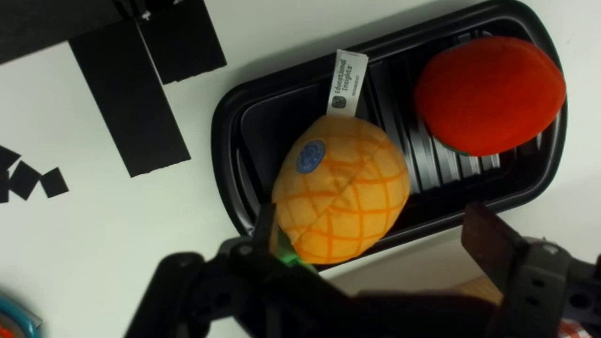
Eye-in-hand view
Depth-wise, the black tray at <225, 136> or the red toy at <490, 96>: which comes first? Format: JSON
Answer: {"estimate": "red toy"}
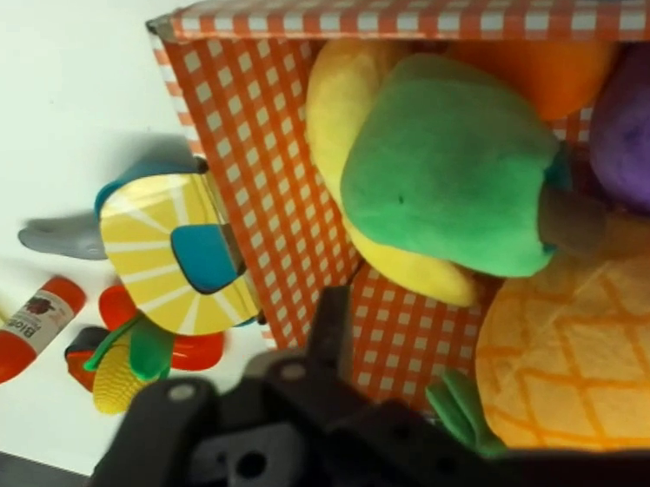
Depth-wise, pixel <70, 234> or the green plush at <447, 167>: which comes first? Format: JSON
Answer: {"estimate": "green plush at <447, 167>"}
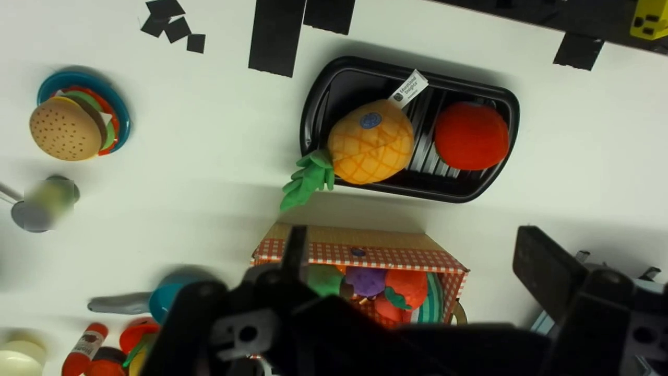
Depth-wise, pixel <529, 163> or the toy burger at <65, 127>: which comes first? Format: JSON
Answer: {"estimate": "toy burger at <65, 127>"}
